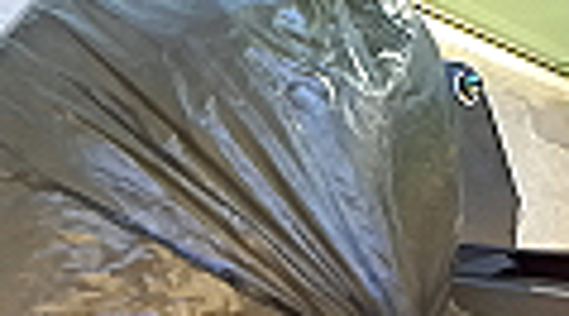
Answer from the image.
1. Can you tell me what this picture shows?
A close-up of a shiny, wrinkled dark plastic bag gathered into folds, with dark parts beside it at the right and a pale surface and a patch of green behind.
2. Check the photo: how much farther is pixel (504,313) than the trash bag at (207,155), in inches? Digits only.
1.6
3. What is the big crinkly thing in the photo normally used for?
Holding trash
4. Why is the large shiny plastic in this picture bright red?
It isn't bright red; the shiny plastic is a dark, greyish colour.
